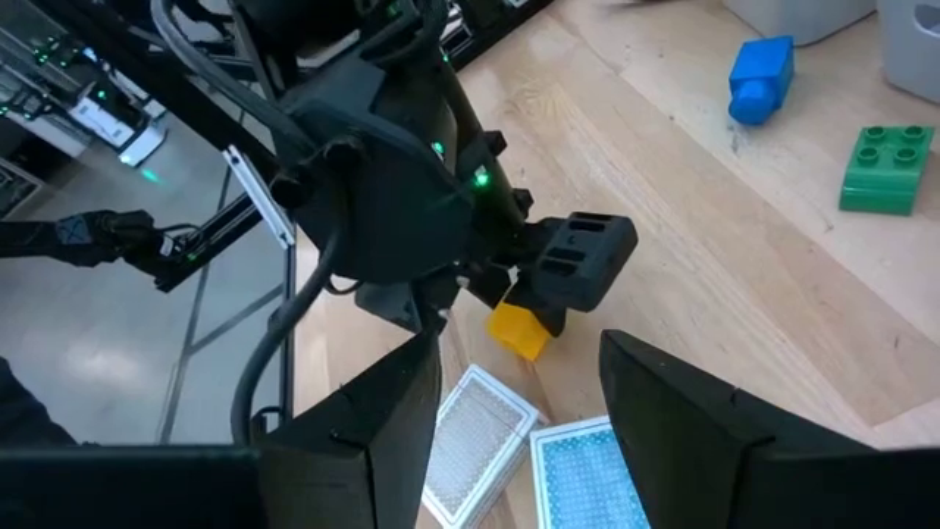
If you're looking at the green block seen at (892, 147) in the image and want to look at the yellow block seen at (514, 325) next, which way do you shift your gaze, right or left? left
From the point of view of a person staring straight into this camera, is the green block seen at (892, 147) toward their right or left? left
